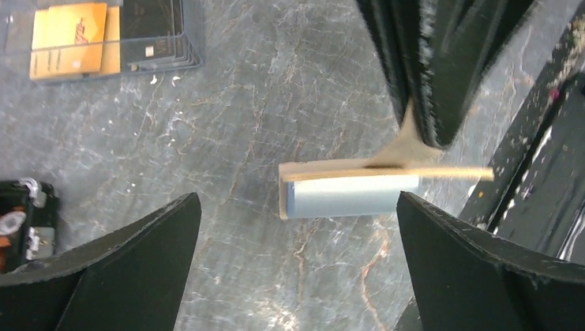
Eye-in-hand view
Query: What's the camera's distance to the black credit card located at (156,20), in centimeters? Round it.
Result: 37 cm
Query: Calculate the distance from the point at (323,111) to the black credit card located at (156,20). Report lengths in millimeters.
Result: 208 mm
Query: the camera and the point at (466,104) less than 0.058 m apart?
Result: no
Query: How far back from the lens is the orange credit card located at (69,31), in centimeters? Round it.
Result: 39 cm
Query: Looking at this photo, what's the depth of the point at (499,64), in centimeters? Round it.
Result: 36 cm
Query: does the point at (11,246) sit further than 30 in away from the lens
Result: no
